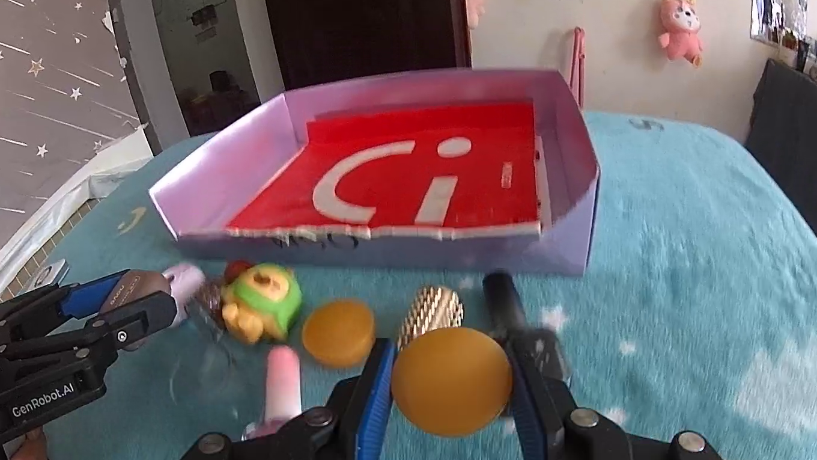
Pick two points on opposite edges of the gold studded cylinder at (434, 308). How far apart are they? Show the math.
Actual size ≈ 2.8 cm
Edges: (403, 321), (460, 299)
Apparent size = sqrt((460 - 403)^2 + (321 - 299)^2) = 61 px
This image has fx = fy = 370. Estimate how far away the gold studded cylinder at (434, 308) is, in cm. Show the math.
Distance from the camera = focal length * actual size / apparent size = 370 * 2.8 / 61 = 17.0 cm
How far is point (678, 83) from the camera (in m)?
1.008
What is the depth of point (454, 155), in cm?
32.1
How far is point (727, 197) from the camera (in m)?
0.241
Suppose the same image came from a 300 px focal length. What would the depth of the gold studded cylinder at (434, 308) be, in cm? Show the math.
Distance from the camera = focal length * actual size / apparent size = 300 * 2.8 / 61 = 13.8 cm
